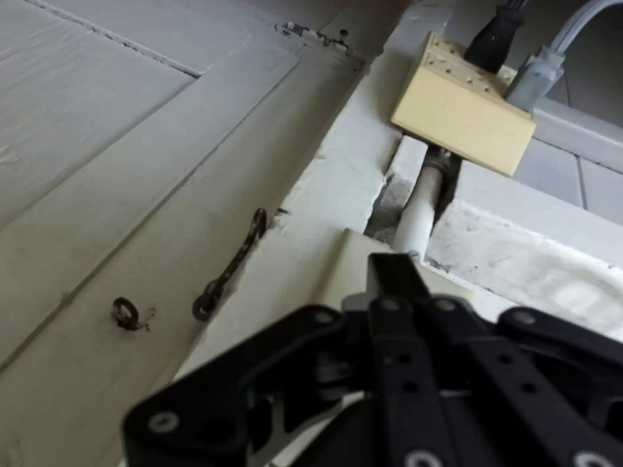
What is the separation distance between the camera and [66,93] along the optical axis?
34.3 centimetres

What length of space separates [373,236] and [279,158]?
0.113m

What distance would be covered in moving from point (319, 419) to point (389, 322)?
3.0 cm

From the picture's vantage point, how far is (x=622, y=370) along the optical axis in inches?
4.01

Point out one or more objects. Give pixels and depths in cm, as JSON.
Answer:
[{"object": "switch", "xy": [352, 261], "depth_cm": 21.1}, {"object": "outlet box", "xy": [459, 113], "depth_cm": 30.5}]

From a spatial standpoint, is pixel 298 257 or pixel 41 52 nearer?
pixel 298 257

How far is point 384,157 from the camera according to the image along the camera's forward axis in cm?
29.1

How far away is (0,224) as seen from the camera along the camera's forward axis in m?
0.251

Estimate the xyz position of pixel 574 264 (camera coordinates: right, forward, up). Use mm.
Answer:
(146, 269, -17)

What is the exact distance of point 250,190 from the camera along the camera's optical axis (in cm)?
32.9

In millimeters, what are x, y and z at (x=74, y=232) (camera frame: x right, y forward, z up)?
(-130, 258, 1)

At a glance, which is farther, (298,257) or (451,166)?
(451,166)

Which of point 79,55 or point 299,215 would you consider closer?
point 299,215

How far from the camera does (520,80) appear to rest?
0.306 metres

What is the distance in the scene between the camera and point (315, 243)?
0.224 meters

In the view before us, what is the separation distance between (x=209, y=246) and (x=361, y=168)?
10.1 centimetres

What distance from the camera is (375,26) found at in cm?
60.6

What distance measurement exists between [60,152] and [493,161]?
27.6cm
